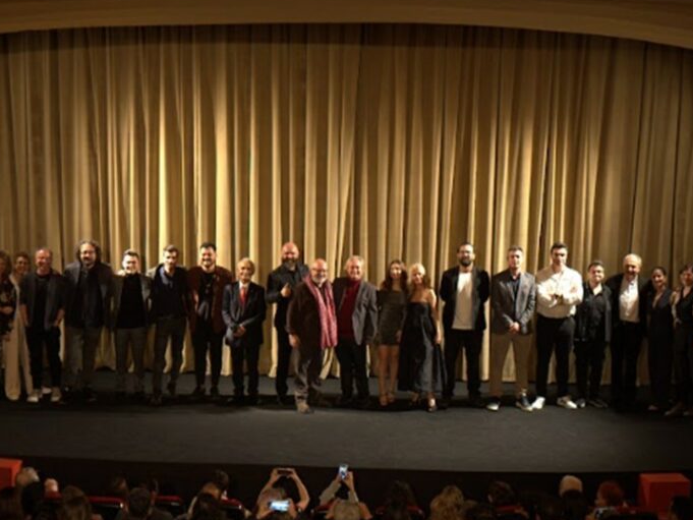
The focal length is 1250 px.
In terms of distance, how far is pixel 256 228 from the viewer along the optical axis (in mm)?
12721

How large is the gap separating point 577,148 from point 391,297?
2.77 metres

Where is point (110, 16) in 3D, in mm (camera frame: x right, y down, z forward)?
(-2034, -2095, 10722)

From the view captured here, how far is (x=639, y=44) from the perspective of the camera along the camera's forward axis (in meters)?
12.3

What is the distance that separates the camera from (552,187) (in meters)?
12.5

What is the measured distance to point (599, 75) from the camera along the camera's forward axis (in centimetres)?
1241

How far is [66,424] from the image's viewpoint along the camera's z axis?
10.7 metres

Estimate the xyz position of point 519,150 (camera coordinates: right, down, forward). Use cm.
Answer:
(173, -110, 1253)

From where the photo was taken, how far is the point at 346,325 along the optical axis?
11.1m

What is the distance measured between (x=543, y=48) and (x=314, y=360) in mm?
3913

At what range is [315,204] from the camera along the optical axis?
1271 centimetres

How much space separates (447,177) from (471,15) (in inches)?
93.3

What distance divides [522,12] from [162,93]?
4100mm

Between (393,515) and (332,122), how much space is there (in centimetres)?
567

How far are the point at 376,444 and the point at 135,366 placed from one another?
2563mm

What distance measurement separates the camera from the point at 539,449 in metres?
10.3

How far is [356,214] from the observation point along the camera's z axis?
12.7m

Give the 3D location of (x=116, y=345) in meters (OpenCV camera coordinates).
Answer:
(-2.12, 0.79, 11.41)
